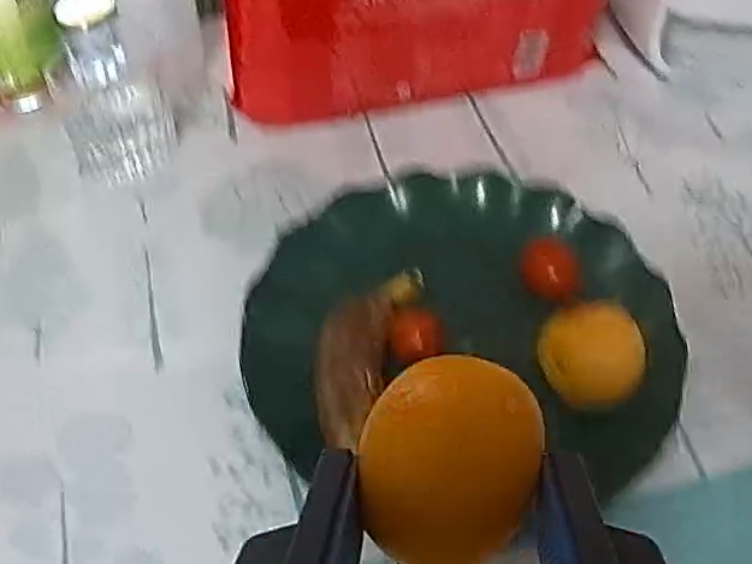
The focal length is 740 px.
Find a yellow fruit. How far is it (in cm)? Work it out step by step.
Pixel: (593, 357)
Edge pixels: (536, 356), (646, 356)
Size in the image = 646 − 536 = 110 px
Real size ≈ 5.8 cm
Distance = focal length × real size / size in the image = 740 × 5.8 / 110 = 39.0 cm
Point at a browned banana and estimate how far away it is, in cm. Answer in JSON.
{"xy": [349, 369], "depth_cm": 35.8}
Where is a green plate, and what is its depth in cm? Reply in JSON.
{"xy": [629, 435], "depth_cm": 37.1}
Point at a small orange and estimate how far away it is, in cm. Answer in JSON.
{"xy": [451, 465], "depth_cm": 11.1}
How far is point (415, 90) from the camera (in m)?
0.54
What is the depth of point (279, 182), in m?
0.50
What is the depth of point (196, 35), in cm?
54.6
